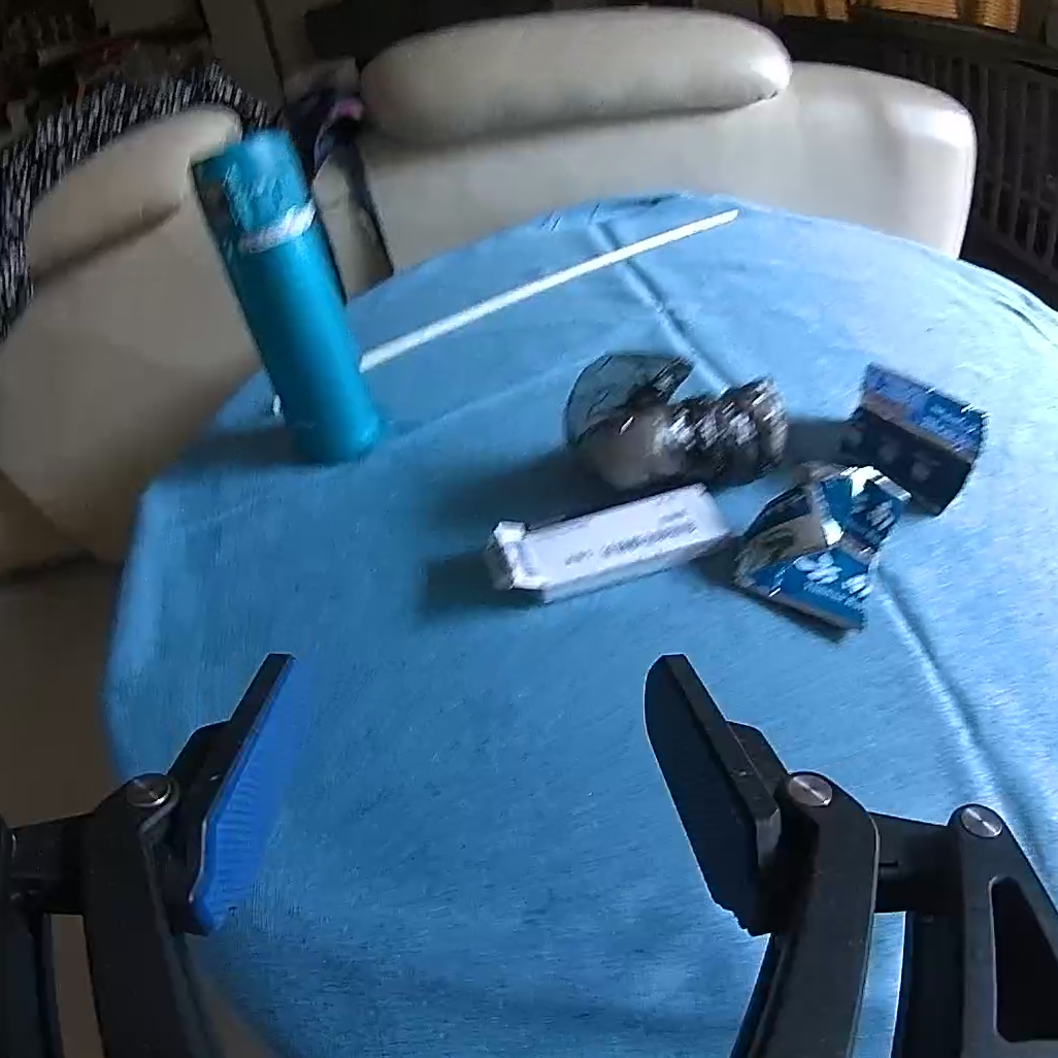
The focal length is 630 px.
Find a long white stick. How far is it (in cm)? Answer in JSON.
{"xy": [544, 284], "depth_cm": 57.7}
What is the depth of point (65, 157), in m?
0.601
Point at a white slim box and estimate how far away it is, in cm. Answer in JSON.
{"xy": [614, 554], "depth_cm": 30.9}
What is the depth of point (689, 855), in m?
0.208
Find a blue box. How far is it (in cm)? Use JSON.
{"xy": [915, 437], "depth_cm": 29.8}
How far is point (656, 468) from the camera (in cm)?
32.1
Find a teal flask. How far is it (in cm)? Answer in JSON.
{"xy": [289, 301], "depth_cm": 35.3}
